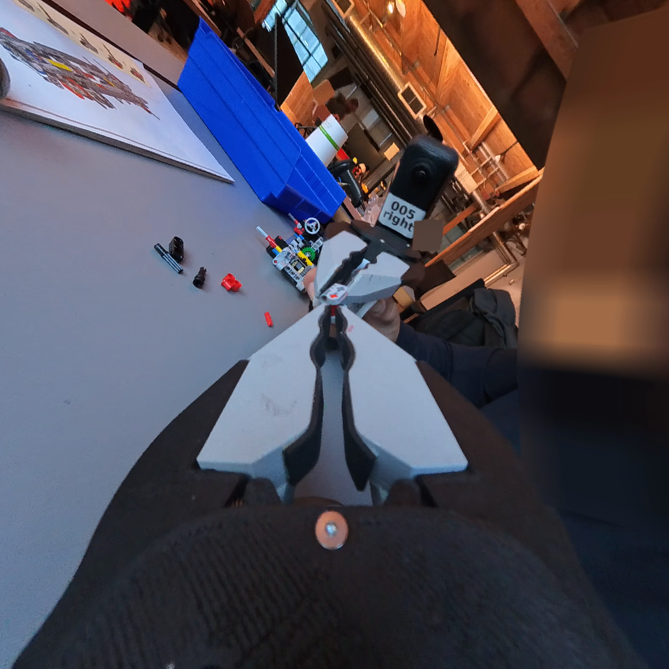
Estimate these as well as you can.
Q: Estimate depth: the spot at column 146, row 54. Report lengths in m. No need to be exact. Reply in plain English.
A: Relative to the camera, the spot at column 146, row 54 sits at a depth of 0.46 m.
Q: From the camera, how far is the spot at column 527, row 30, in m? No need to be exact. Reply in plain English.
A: Along the camera's viewing axis, the spot at column 527, row 30 is 2.98 m out.
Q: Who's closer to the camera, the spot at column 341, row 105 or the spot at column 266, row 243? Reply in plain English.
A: Between the spot at column 341, row 105 and the spot at column 266, row 243, the lens is nearest to the spot at column 266, row 243.
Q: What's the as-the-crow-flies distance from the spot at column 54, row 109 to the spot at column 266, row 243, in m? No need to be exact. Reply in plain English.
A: Going straight from the spot at column 54, row 109 to the spot at column 266, row 243 covers 0.21 m.
